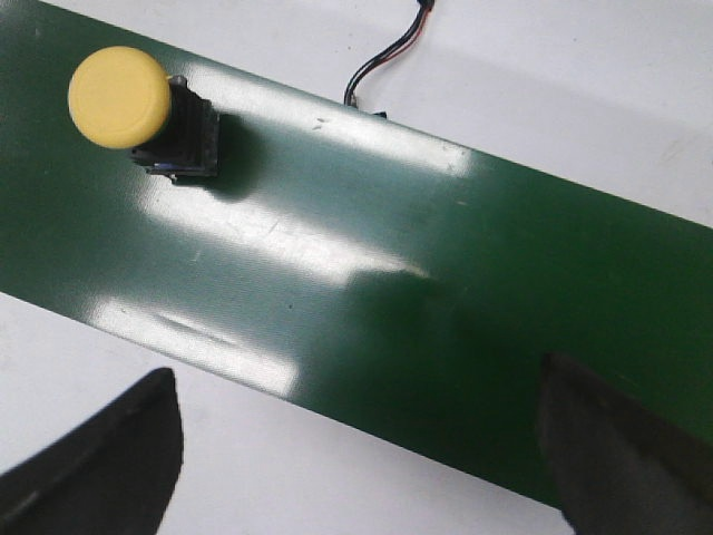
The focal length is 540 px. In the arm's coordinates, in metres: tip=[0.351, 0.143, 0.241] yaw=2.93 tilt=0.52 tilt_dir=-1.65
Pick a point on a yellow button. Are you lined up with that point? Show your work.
Yellow button: pixel (140, 113)
Going straight down, the gripper lands at: (386, 370)
Offset right in the picture: about -0.084 m
Offset up in the picture: about 0.099 m
Picture right, in the arm's axes = (cos(yaw), sin(yaw)) = (cos(2.93), sin(2.93)) = (-0.978, 0.210)
Picture up, in the arm's axes = (-sin(yaw), cos(yaw)) = (-0.210, -0.978)
Move = offset right * picture right + offset up * picture up = -0.084 * (-0.978, 0.210) + 0.099 * (-0.210, -0.978) = (0.061, -0.114) m
Goal = tip + move = (0.351, 0.143) + (0.061, -0.114) = (0.412, 0.029) m
Distance to move = sqrt(0.061^2 + (-0.114)^2) = 0.129 m
Lined up (within 0.02 m)? 0.129 >= 0.02, so no
